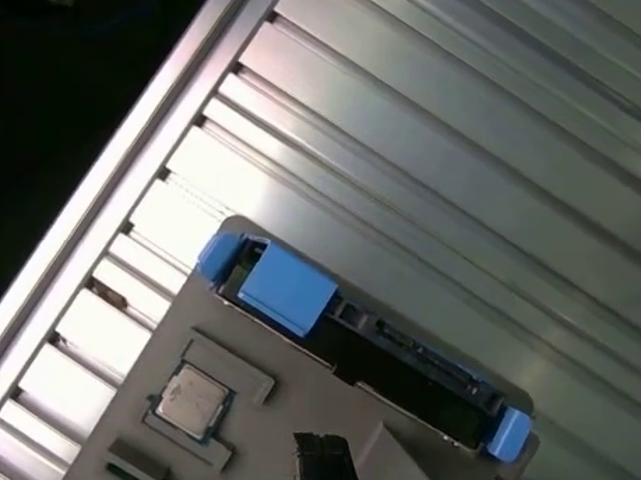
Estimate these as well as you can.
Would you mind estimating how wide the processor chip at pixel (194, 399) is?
Approximately 0.036 metres.
